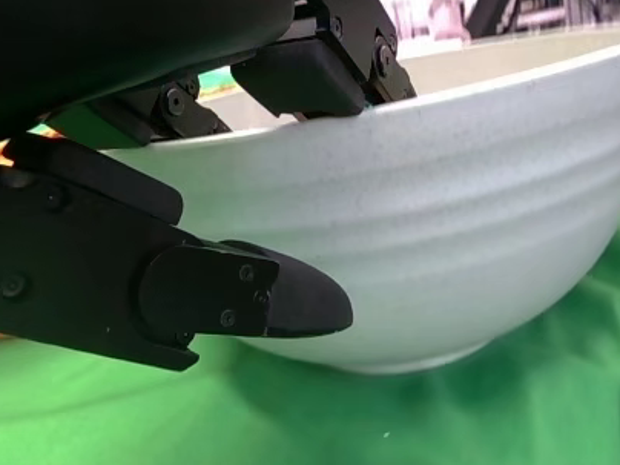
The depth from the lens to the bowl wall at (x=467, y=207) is 15.5 centimeters.
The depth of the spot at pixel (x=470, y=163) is 14.8 centimeters.
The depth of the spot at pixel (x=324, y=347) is 18.2 centimeters.
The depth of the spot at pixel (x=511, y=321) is 18.2 centimeters.
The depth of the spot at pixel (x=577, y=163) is 16.1 centimeters.
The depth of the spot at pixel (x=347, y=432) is 18.6 centimeters.
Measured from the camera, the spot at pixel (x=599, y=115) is 15.7 centimeters away.
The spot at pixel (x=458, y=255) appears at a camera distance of 16.3 centimeters.
